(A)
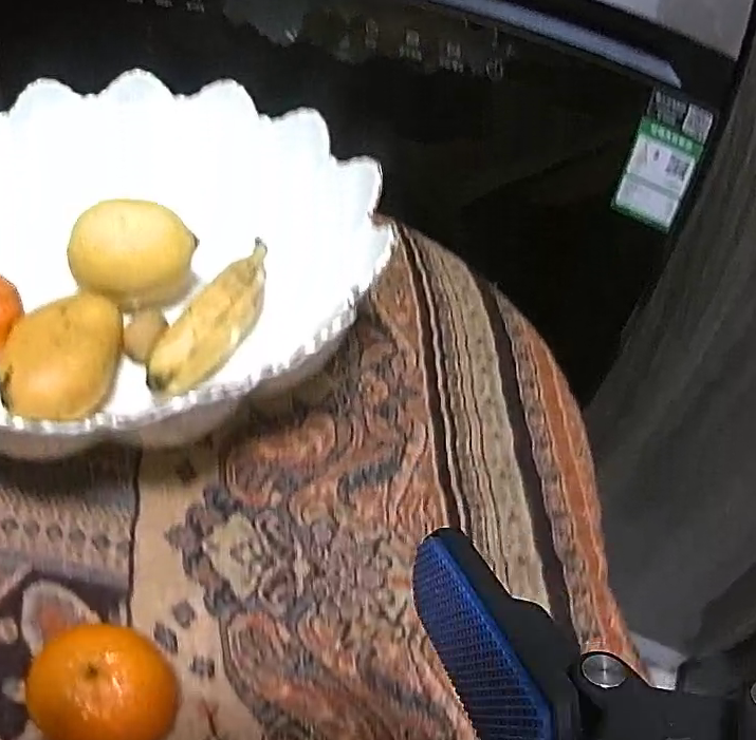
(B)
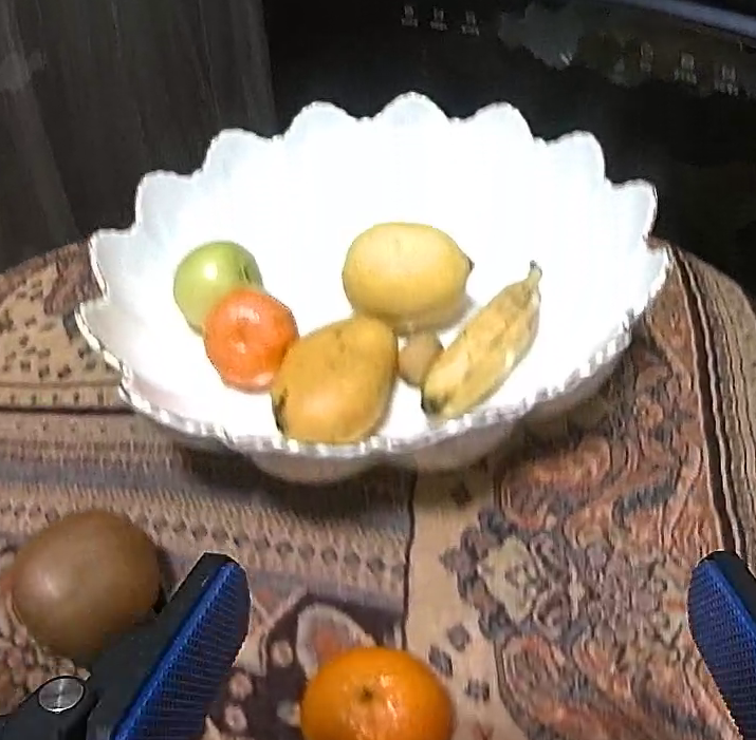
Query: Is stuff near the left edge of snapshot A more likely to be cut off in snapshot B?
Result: No
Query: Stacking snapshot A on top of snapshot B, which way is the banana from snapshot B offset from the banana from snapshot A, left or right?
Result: Right
